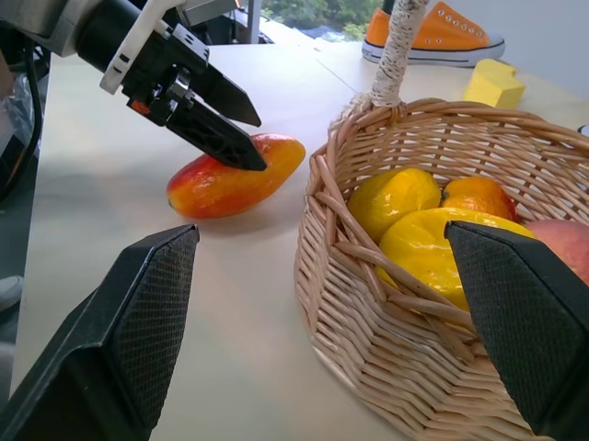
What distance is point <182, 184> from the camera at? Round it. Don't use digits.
Twenty-seven centimetres

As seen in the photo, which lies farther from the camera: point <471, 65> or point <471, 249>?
Point <471, 65>

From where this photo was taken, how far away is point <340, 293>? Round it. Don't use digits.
Seventeen centimetres

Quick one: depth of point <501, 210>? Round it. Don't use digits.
Twenty-five centimetres

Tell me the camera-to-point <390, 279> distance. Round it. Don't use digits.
Fourteen centimetres

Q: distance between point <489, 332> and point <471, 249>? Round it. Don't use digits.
Two centimetres

